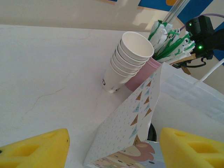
| sideways move to the pink cup at (141,75) | Right by 9.1 cm. |
| sideways move to the patterned paper bag at (129,136) | Right by 1.7 cm. |
| fingertips to the patterned paper bag at (129,136) along approach axis | 3.9 cm. |
